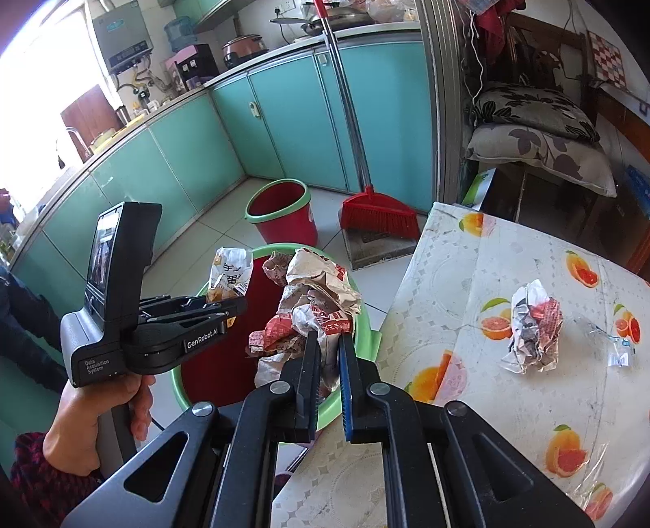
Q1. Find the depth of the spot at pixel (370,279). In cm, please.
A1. 85.8 cm

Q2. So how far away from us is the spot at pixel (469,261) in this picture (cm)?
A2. 27.7 cm

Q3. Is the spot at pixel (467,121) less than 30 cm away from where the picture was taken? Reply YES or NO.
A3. NO

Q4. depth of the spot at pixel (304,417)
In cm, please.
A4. 6.7 cm

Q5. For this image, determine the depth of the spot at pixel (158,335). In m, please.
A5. 0.123 m

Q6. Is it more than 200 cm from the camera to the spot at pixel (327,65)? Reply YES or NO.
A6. NO

